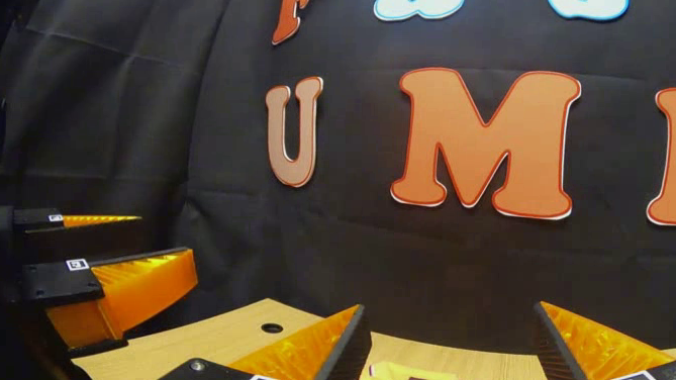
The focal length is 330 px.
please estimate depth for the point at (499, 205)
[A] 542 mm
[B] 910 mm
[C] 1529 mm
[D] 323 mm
[A] 542 mm
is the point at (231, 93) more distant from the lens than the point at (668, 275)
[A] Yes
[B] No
[A] Yes
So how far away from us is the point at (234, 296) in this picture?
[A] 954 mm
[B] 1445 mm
[A] 954 mm
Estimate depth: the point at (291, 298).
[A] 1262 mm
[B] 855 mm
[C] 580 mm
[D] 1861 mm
[B] 855 mm
